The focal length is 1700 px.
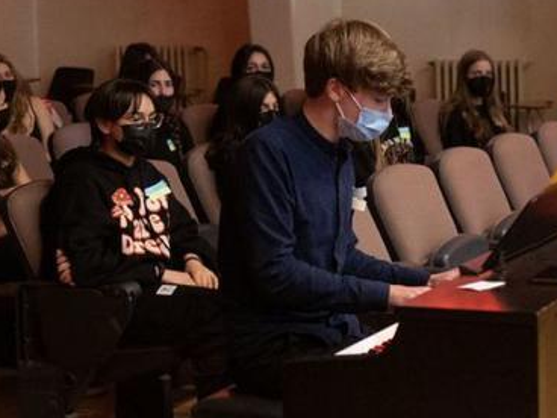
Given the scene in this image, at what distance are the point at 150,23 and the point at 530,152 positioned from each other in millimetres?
6311

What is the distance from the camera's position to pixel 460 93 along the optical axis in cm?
816

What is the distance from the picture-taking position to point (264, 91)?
6626 millimetres

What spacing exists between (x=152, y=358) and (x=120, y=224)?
41 cm

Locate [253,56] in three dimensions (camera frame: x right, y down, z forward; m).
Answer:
(-0.13, -0.79, 8.82)

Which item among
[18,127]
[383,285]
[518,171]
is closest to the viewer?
[383,285]

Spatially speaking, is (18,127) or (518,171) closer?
(518,171)

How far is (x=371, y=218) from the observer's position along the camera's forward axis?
17.2ft

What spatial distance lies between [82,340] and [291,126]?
4.18 feet

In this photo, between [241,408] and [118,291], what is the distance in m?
1.14

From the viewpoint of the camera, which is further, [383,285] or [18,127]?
[18,127]

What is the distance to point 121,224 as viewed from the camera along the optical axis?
5.10 metres

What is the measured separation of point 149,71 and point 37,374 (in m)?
3.33

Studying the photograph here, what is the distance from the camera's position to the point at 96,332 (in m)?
4.98

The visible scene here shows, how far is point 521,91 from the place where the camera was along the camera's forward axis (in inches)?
452

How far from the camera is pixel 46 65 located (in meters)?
13.0

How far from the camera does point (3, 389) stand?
6.22 metres

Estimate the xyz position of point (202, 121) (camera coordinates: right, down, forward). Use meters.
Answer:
(-0.39, -0.44, 8.63)

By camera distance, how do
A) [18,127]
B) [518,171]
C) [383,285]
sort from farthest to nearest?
[18,127] → [518,171] → [383,285]

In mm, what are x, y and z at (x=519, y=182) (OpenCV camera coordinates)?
(934, -103, 6557)

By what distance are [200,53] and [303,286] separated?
28.0 ft

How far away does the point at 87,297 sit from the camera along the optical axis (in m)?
4.97
